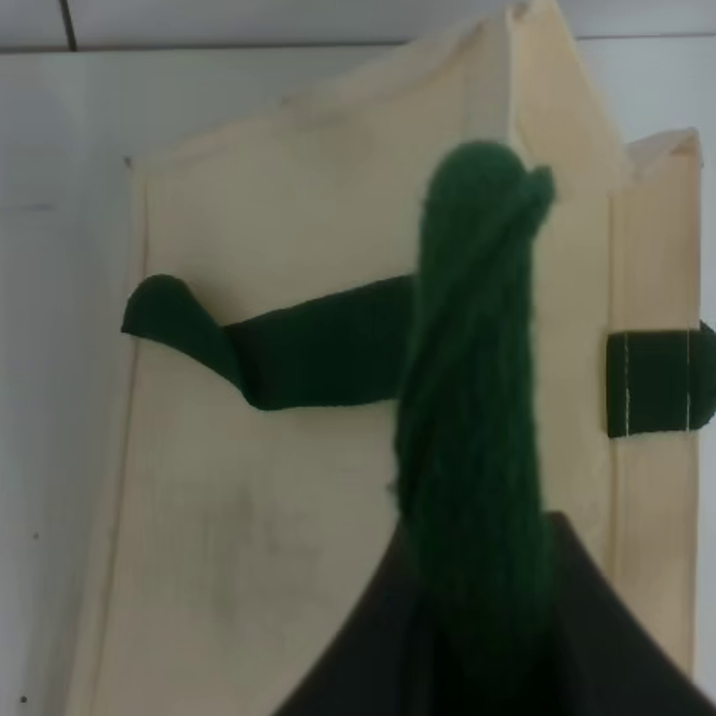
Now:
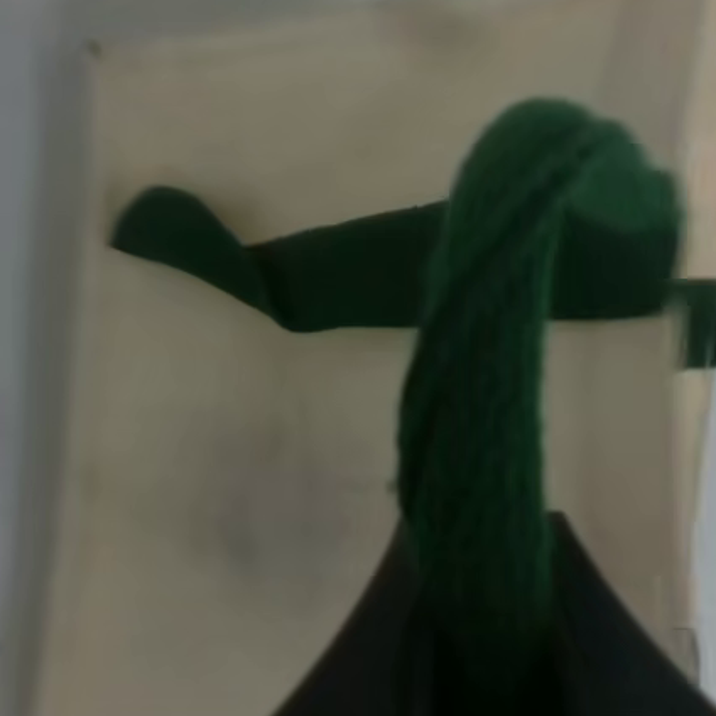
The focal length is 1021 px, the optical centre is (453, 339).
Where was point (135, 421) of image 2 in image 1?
[155, 502]
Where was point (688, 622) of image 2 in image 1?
hidden
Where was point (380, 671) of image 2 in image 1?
on the gripper
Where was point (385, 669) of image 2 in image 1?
on the gripper
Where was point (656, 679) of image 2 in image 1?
on the gripper
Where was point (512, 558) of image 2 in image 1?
on the gripper
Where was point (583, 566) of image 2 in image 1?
on the gripper
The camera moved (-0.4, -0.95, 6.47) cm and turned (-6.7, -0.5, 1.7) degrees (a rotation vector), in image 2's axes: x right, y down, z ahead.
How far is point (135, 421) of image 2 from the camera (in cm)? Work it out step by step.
Match in image 1: (155, 502)
Lens distortion: small
With the camera's turn undone = (155, 502) rotated by (6.7, 0.5, -1.7) degrees = (171, 390)
Shift in x = 171 − 135 = 36 px
Pixels from centre = 171 − 453 = -282 px
Depth = (focal length × move right − pixels from centre × move ahead) ÷ shift = (1021 × (-0.4) − (-282) × 6.47) ÷ 36 = (-408.4 − (-1824.54)) ÷ 36 = 1416.14 ÷ 36 = 39.3 cm
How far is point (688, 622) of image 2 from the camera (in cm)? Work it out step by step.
Match in image 1: hidden, so can't triangulate
Estimated depth ≈ 44.3 cm
